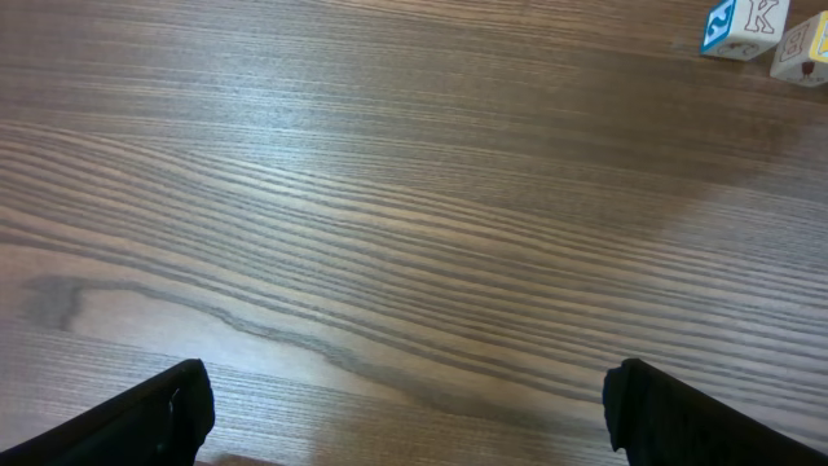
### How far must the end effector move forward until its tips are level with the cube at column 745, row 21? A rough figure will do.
21 cm

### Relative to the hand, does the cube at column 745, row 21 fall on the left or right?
right

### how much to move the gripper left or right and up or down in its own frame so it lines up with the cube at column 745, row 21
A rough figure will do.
20 cm to the right, then 8 cm up

